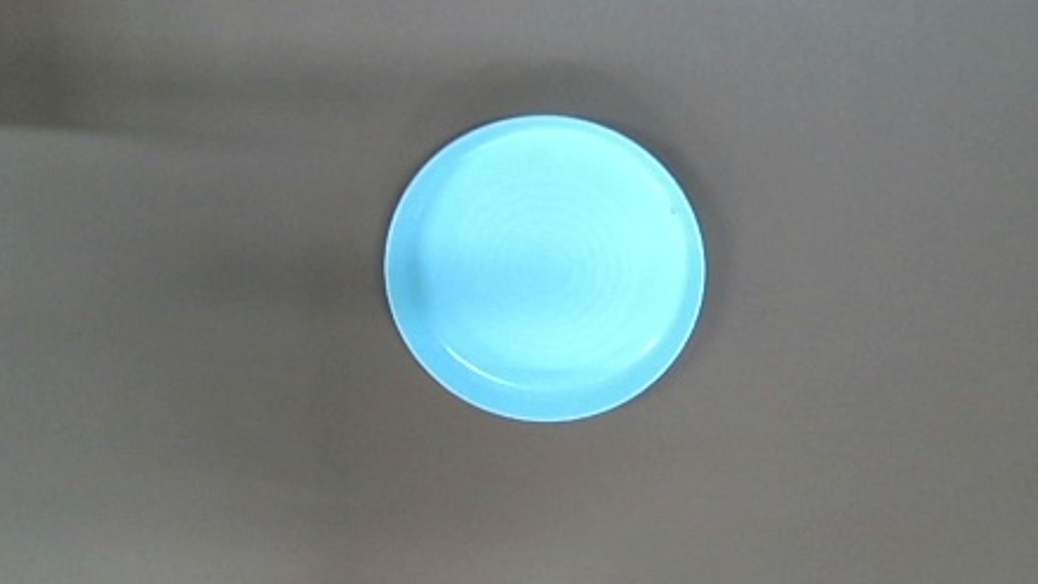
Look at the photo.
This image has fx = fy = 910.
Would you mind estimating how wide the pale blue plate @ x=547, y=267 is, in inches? approximately 7.2 in
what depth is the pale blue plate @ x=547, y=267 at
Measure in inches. approximately 21.2 in
